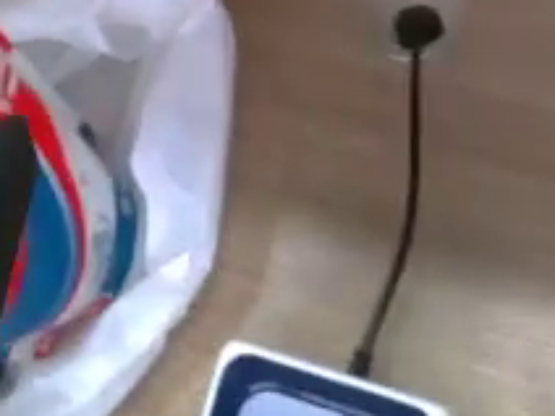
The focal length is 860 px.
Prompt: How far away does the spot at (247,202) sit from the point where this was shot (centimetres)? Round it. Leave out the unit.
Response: 43

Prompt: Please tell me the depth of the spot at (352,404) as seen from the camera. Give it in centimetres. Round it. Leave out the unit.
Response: 32

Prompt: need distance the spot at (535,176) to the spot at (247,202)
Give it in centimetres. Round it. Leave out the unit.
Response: 14

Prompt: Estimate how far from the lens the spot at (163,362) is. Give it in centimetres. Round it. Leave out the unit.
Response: 41

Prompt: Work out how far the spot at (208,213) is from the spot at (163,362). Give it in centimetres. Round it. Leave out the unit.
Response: 9

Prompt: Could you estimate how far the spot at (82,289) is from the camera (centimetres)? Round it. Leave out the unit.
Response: 39

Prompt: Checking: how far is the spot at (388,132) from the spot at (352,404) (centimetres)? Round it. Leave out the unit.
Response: 15

